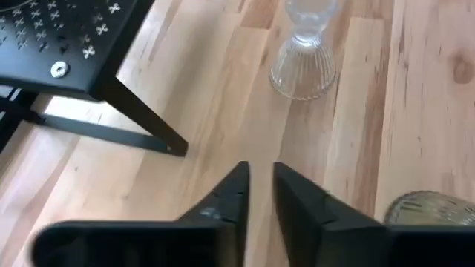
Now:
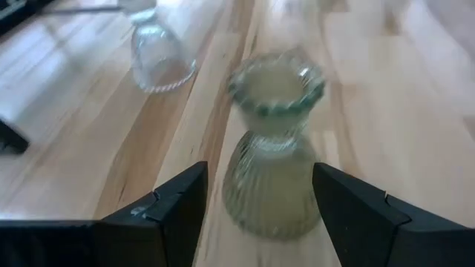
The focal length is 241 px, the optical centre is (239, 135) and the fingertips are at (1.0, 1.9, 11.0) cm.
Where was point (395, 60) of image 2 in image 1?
out of view
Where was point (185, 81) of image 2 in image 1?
[326, 90]
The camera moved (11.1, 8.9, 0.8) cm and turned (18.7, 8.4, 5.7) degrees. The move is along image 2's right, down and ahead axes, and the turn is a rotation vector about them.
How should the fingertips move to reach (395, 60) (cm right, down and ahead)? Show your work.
In image 1: out of view, so can't triangulate
Estimated depth ≈ 24.3 cm
Right of the camera ≈ 16.0 cm
Down from the camera ≈ -7.7 cm
From the fingertips = (right, down, depth) - fingertips = (16.0, -7.7, 24.3) - (1.0, 1.9, 11.0) = (15.0, -9.6, 13.3) cm
Is that point where the fingertips would close? no
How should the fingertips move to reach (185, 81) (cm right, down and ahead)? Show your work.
In image 1: (326, 90)
Lens distortion: small
Without the rotation = (326, 90) rotated by (-18.7, -8.4, -5.7) degrees = (286, 163)
Shift in x = 286 - 185 = 101 px
Pixels from centre = 286 - 239 = 47 px
Depth = (focal length × move right - pixels from centre × move ahead) / shift = (241 × 11.1 - 47 × 0.8) / 101 = (2675.1 - 37.6) / 101 = 2637.5 / 101 = 26.1 cm
Right of the camera = (x - centre x) × depth / focal length = (185 - 239) × 26.1 / 241 = -5.8 cm
Down from the camera = (y - centre y) × depth / focal length = (81 - 135) × 26.1 / 241 = -5.8 cm
From the fingertips = (right, down, depth) - fingertips = (-5.8, -5.8, 26.1) - (1.0, 1.9, 11.0) = (-6.8, -7.7, 15.1) cm
Is that point where the fingertips would close? no
